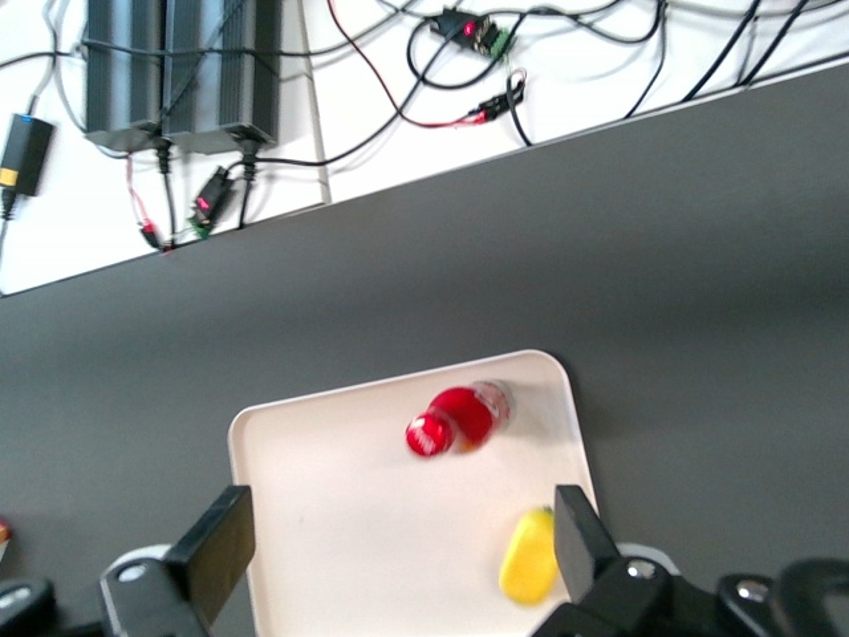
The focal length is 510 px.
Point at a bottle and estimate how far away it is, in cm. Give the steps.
Pixel: (467, 412)
Endpoints: (451, 387), (466, 449)
Size in the image = √((466 − 451)² + (449 − 387)²) = 64 px
True size ≈ 5.0 cm
Distance = focal length × true size / size in the image = 510 × 5.0 / 64 = 39.8 cm
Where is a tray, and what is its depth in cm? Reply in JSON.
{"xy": [381, 540], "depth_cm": 50.3}
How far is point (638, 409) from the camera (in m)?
0.444
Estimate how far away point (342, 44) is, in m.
0.564
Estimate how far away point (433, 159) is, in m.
0.521
